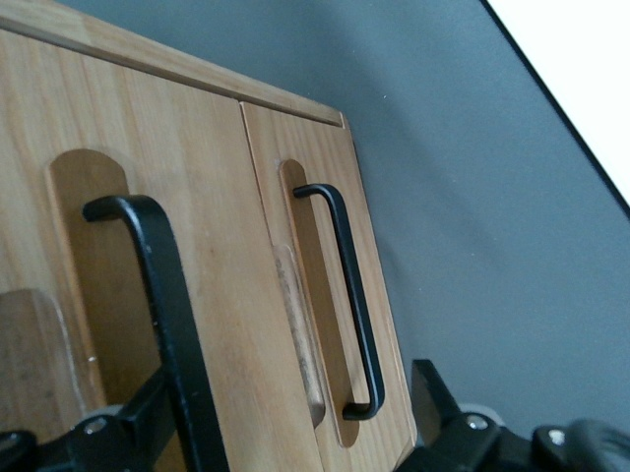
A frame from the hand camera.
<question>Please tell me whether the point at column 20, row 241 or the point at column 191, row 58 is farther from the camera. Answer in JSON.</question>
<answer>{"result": "point at column 191, row 58"}</answer>
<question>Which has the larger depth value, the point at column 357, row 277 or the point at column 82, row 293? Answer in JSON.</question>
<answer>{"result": "point at column 357, row 277"}</answer>
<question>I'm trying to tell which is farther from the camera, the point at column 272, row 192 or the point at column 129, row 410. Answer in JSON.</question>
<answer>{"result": "point at column 272, row 192"}</answer>
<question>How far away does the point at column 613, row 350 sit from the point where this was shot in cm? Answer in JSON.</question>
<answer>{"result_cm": 30.1}</answer>
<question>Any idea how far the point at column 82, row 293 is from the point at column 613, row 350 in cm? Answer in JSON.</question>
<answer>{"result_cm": 36.8}</answer>
